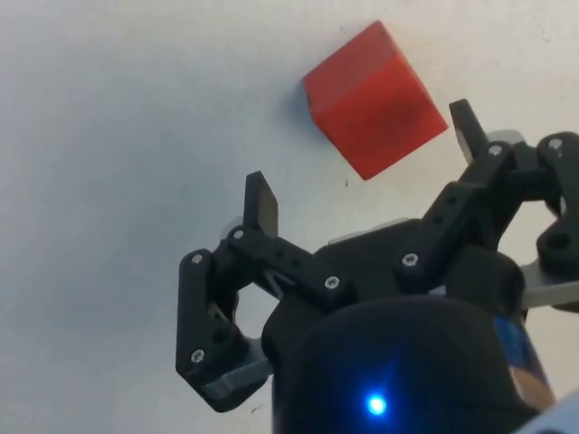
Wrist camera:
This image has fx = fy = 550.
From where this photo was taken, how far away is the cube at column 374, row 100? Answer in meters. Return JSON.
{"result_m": 0.255}
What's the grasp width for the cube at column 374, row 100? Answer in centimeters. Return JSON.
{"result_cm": 5.0}
